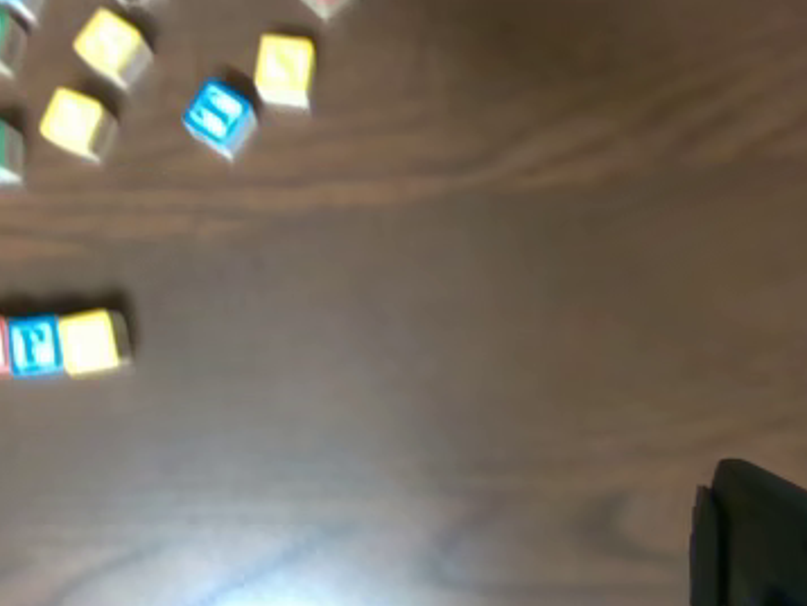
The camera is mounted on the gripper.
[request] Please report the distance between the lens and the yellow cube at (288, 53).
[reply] 424 millimetres.
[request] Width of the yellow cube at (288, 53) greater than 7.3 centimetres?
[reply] Nope.
